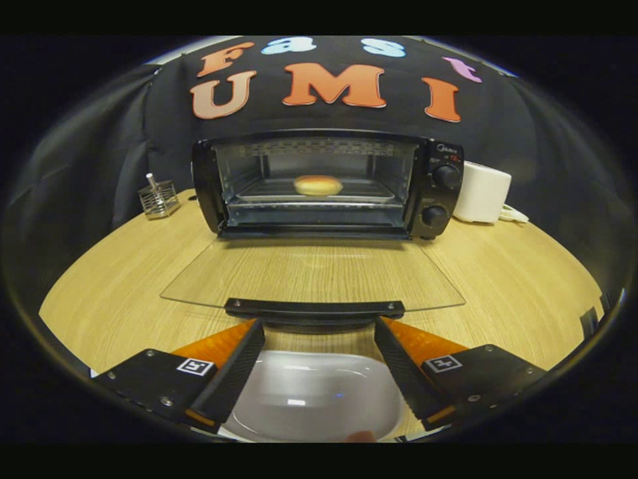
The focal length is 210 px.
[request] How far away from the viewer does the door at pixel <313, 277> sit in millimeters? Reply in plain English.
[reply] 236 mm, roughly.
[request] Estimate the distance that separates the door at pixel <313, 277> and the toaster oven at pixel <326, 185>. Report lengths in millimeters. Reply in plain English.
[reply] Straight line: 148 mm.
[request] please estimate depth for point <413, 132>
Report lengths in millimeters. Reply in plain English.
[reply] Roughly 683 mm from the viewpoint.
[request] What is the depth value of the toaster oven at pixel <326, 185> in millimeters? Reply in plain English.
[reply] 293 mm.
